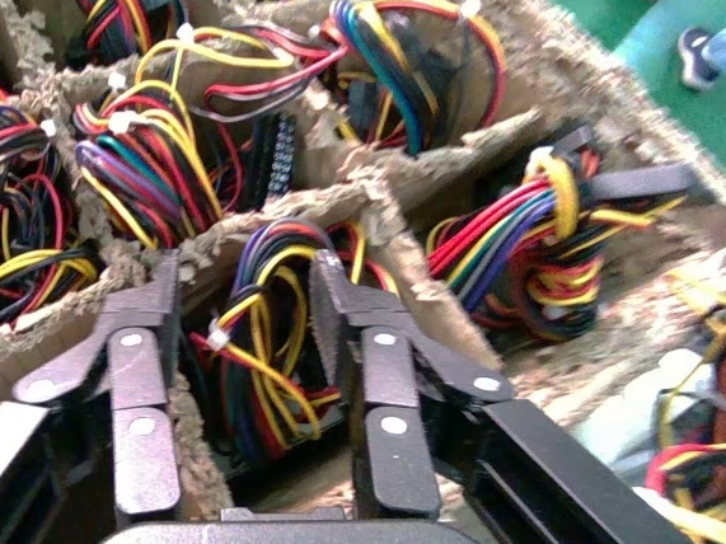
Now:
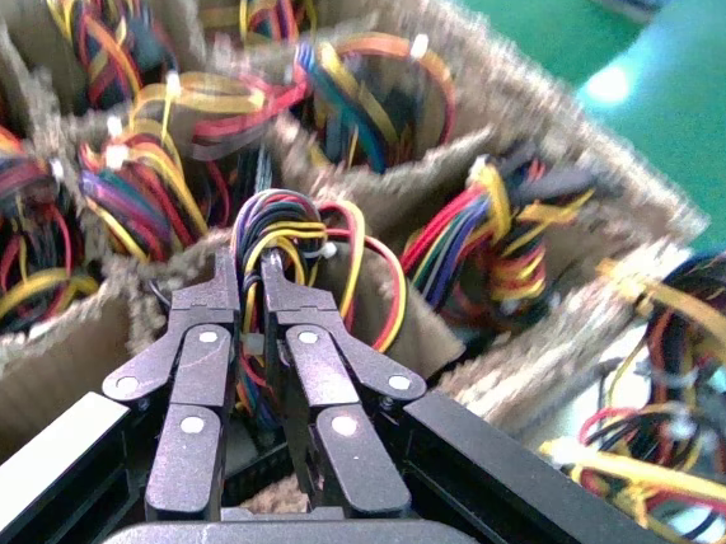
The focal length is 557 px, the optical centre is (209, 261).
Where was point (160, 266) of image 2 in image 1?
[169, 253]
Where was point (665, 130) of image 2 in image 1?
hidden
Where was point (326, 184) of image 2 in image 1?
[358, 162]
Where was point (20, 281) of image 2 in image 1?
[2, 259]
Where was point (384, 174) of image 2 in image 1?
[421, 153]
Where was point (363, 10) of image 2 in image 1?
out of view
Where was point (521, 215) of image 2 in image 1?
[592, 217]
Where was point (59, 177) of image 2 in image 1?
[50, 139]
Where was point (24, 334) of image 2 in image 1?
[10, 325]
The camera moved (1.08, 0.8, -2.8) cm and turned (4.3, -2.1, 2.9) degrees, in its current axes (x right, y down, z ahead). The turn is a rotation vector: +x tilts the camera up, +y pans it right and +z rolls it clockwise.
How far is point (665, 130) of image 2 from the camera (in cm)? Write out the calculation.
In image 1: hidden, so can't triangulate
Depth ≈ 141.2 cm
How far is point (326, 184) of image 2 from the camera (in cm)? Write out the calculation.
In image 1: (358, 162)
Lens distortion: small
Without the rotation = (358, 162) rotated by (-4.3, 2.1, -2.9) degrees = (374, 196)
Parallax in x = 374 - 326 = 48 px
Pixels from centre = 374 - 209 = 165 px
Depth = (focal length * move right - pixels from centre * move ahead) / parallax = (557 * 1.08 - 165 * (-2.8)) / 48 = (601.56 - (-462)) / 48 = 1063.56 / 48 = 22.2 cm
